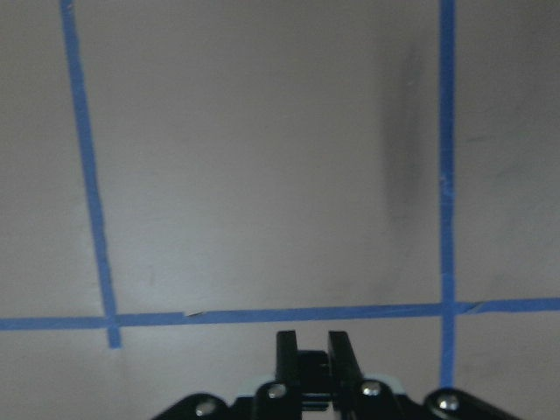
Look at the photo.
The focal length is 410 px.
The point at (149, 249) lies at roughly 291 millimetres from the camera.
The camera is separated from the point at (542, 77) by 261 millimetres.
In camera coordinates, the point at (228, 198) has a depth of 282 millimetres.
The picture puts the point at (215, 185) at a depth of 281 millimetres.
Along the camera's viewing axis, the point at (525, 22) is 255 millimetres out.
The point at (504, 143) sits 269 millimetres from the camera.
The actual distance between the point at (228, 198) and the point at (137, 115) is close to 82 millimetres.
Relative to the camera, the point at (137, 115) sits at a depth of 274 millimetres.
